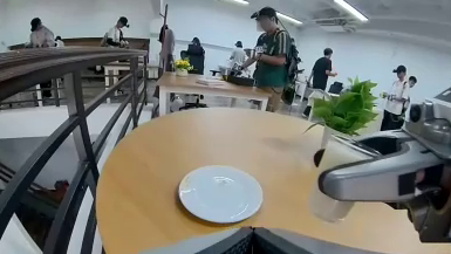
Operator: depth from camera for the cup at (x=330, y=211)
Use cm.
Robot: 15.5
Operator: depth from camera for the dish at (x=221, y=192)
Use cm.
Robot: 31.9
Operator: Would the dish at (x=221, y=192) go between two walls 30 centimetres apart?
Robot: Yes.
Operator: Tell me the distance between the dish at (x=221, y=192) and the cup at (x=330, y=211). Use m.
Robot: 0.211
